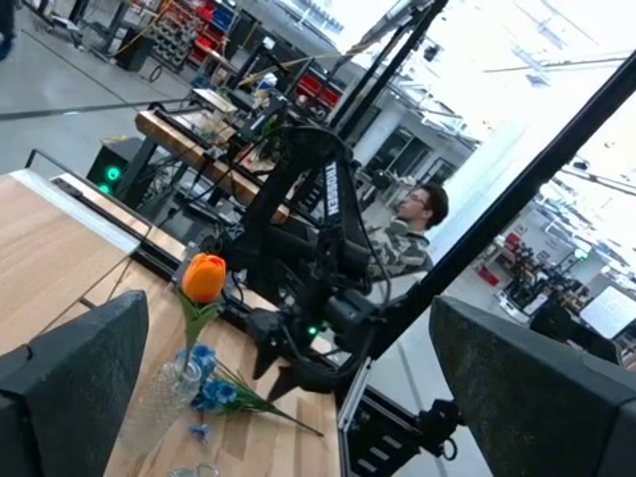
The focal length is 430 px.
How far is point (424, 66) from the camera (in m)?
4.579
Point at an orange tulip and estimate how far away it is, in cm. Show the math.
Pixel: (203, 284)
Edges: (197, 303), (209, 255)
Apparent size = √((209 - 197)² + (303 - 255)²) = 49 px
Real size ≈ 4.7 cm
Depth = focal length · real size / apparent size = 430 · 4.7 / 49 = 41.2 cm
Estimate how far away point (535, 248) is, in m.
4.566
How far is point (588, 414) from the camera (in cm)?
6.3
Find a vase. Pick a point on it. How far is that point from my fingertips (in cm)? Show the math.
Where the fingertips would meet: pixel (296, 316), depth ≈ 11.0 cm
Vase: pixel (164, 402), depth ≈ 50.7 cm
Ahead = object depth - fingertip depth = 50.7 - 11.0 = 39.7 cm
Right of the fingertips ≈ -11.9 cm
Down from the fingertips ≈ 17.1 cm
Distance = √(ahead² + right² + down²) = √(39.7² + (-11.9)² + 17.1²) = 44.8 cm
